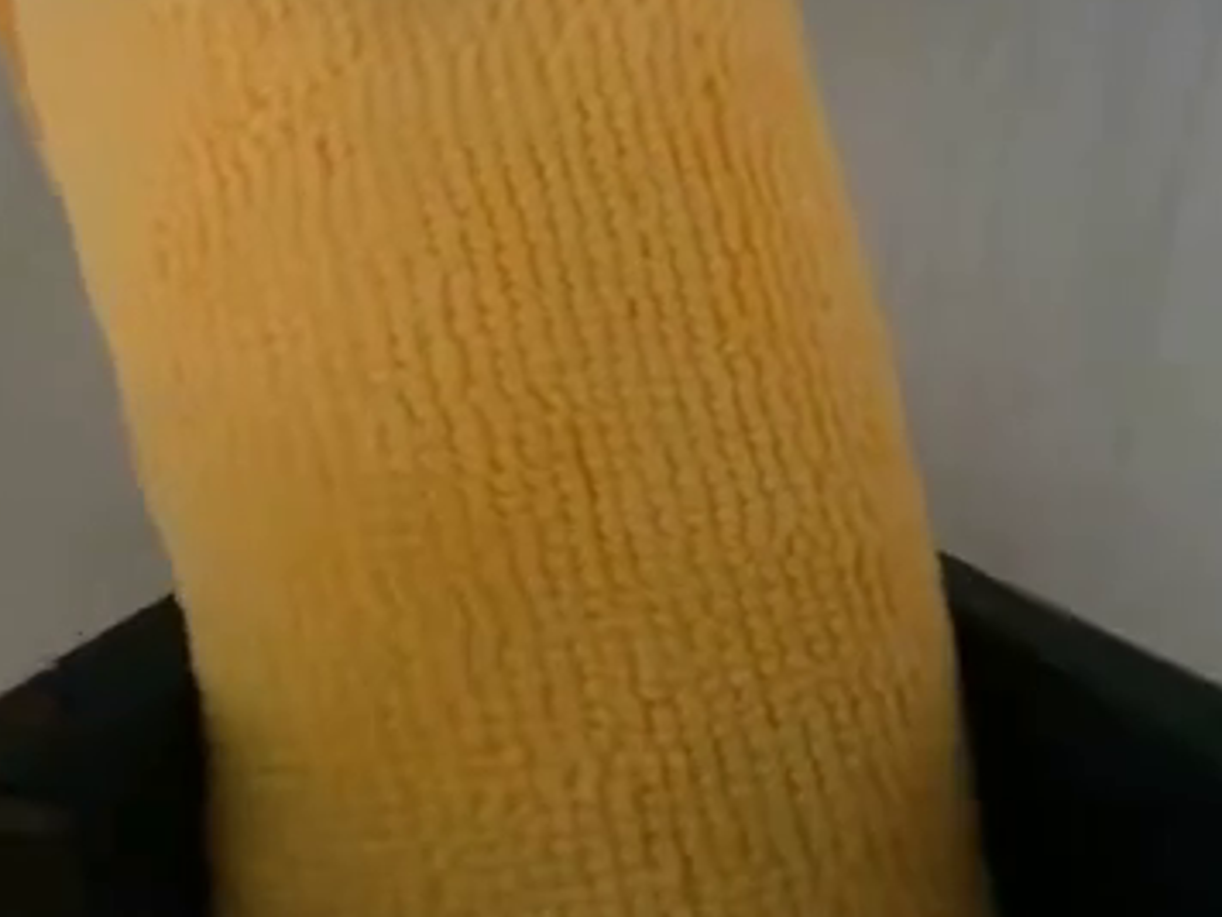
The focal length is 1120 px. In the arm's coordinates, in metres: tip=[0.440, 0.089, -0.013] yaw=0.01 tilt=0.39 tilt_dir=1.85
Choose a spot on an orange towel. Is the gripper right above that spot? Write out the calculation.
Orange towel: pixel (417, 80)
Where the gripper would land: (578, 579)
Offset right in the picture ≈ -0.009 m
Offset up in the picture ≈ 0.037 m
Picture right, in the arm's axes = (cos(yaw), sin(yaw)) = (cos(0.01), sin(0.01)) = (1.000, 0.010)
Picture up, in the arm's axes = (-sin(yaw), cos(yaw)) = (-0.010, 1.000)
Move = offset right · picture right + offset up · picture up = -0.009 · (1.000, 0.010) + 0.037 · (-0.010, 1.000) = (-0.009, 0.037) m
Goal = tip + move = (0.440, 0.089) + (-0.009, 0.037) = (0.431, 0.126) m
Length of the move = √((-0.009)² + 0.037²) = 0.038 m
Lined up (within 0.02 m)? 0.038 ≥ 0.02, so no
